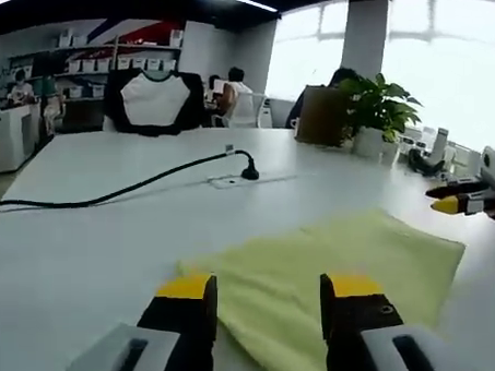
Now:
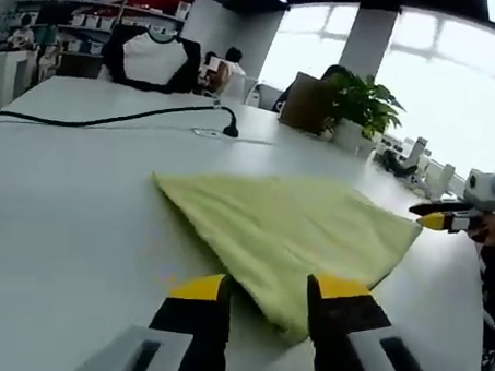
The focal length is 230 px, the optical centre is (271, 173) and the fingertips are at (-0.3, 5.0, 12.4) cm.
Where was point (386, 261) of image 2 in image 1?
[430, 300]
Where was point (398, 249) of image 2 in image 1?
[443, 281]
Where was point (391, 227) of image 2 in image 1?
[435, 256]
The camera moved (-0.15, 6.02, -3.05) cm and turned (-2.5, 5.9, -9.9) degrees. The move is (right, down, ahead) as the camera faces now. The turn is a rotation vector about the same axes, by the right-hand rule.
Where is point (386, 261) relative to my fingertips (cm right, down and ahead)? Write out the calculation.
Match in image 1: (430, 300)
Lens distortion: too large to triangulate
Depth by eye ≈ 23.4 cm
Right of the camera ≈ 13.6 cm
Down from the camera ≈ 10.4 cm
From the fingertips = (right, down, depth) − fingertips = (13.6, 10.4, 23.4) − (-0.3, 5.0, 12.4) = (13.9, 5.4, 11.0) cm
Between the fingers? no
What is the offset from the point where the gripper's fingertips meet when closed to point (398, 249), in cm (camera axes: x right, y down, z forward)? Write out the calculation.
Match in image 1: (443, 281)
Lens distortion: too large to triangulate
Depth by eye ≈ 26.4 cm
Right of the camera ≈ 17.1 cm
Down from the camera ≈ 10.2 cm
From the fingertips = (right, down, depth) − fingertips = (17.1, 10.2, 26.4) − (-0.3, 5.0, 12.4) = (17.4, 5.2, 14.0) cm
Between the fingers? no
